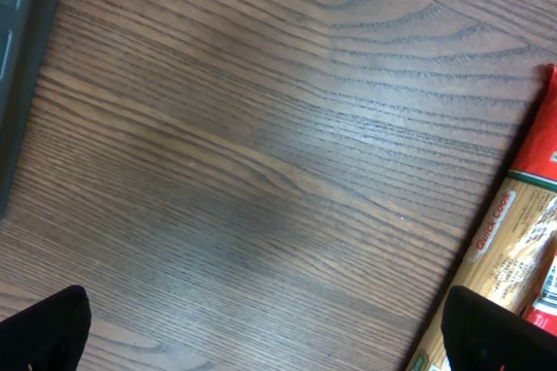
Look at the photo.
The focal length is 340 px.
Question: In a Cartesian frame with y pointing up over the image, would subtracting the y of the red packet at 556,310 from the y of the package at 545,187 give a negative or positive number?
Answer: positive

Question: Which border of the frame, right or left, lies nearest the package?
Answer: right

